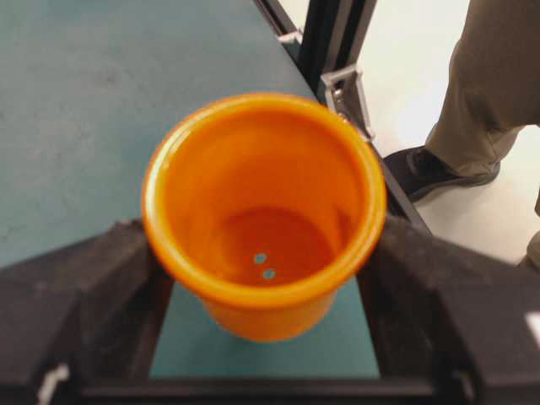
In the real scene, pixel (61, 245) and the leg near (481, 94) are separated by 648 millimetres, point to point.
Of pixel (61, 245) and the leg near (481, 94), the camera is closer to pixel (61, 245).
Looking at pixel (55, 155) and pixel (537, 146), the camera sits closer to pixel (55, 155).
Of pixel (267, 119) and pixel (41, 134), the more remote from the camera is pixel (41, 134).
Pixel (396, 116) has a depth from the camera of 1188 millimetres.
Pixel (176, 366) has a depth from the camera of 194 millimetres.
The direct distance between pixel (55, 155) and pixel (537, 146) works out to 1222 millimetres.
